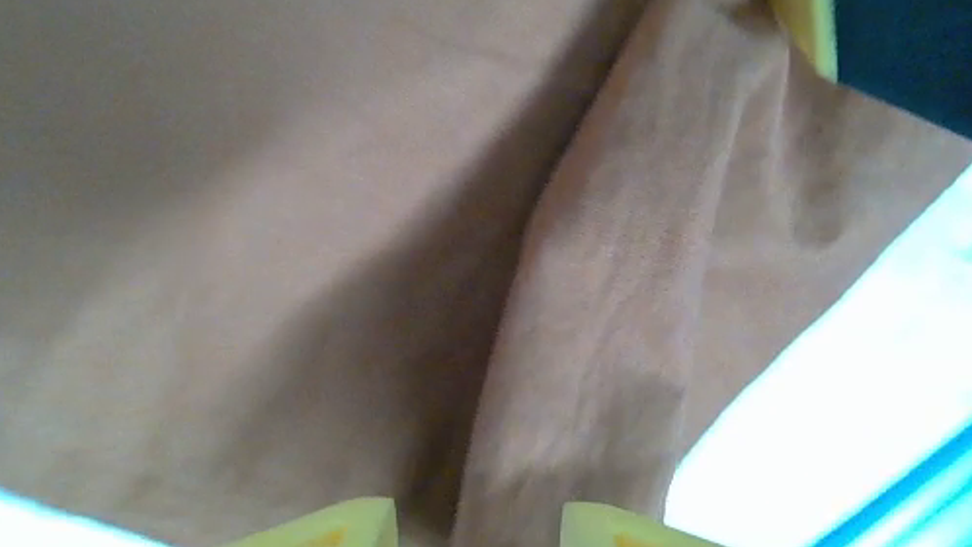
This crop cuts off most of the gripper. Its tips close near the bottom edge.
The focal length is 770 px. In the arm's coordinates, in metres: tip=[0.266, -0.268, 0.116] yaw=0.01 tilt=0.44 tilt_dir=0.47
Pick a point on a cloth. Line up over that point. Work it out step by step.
Cloth: at (278, 210)
Where the gripper would land: (318, 300)
Gap right in the image ~ -0.009 m
Gap up in the image ~ 0.022 m
Image right, in the arm's axes = (cos(yaw), sin(yaw)) = (cos(0.01), sin(0.01)) = (1.000, 0.010)
Image up, in the arm's axes = (-sin(yaw), cos(yaw)) = (-0.010, 1.000)
Move = gap right * image right + gap up * image up = -0.009 * (1.000, 0.010) + 0.022 * (-0.010, 1.000) = (-0.009, 0.022) m
Goal = tip + move = (0.266, -0.268) + (-0.009, 0.022) = (0.257, -0.246) m
Length of the move = sqrt((-0.009)**2 + 0.022**2) = 0.024 m
Lined up to begin with (within 0.02 m)? 0.024 >= 0.02, so no
